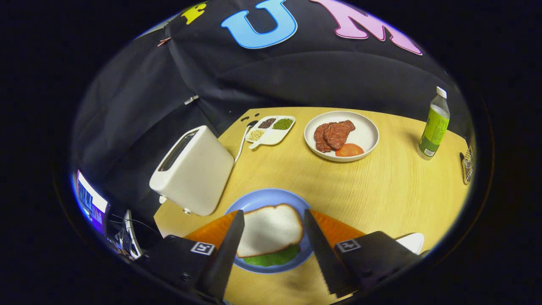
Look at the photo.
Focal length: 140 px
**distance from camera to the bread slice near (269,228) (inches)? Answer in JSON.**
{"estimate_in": 8.6}

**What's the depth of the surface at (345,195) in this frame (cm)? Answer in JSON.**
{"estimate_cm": 23.9}

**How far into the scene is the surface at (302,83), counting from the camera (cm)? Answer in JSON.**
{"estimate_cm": 46.5}

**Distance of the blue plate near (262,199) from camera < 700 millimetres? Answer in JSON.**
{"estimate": true}

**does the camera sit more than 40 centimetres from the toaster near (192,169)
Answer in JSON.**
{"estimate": false}

